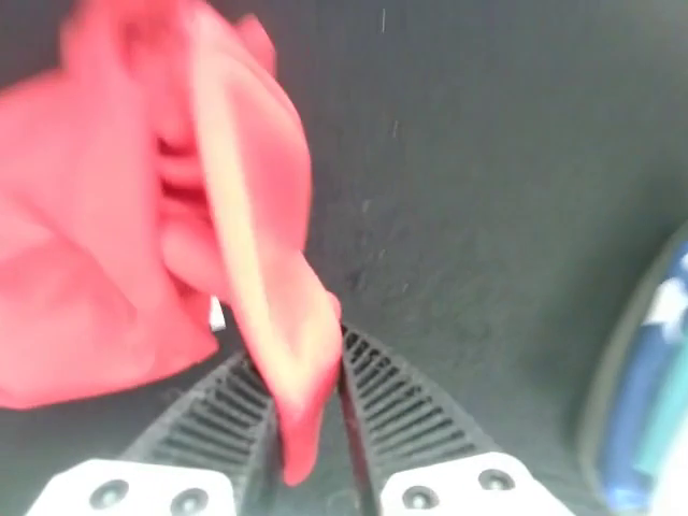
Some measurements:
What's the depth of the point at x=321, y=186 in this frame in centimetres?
about 26 centimeters
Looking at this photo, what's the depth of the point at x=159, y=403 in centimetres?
about 25 centimeters
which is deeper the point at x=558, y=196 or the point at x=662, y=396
the point at x=558, y=196
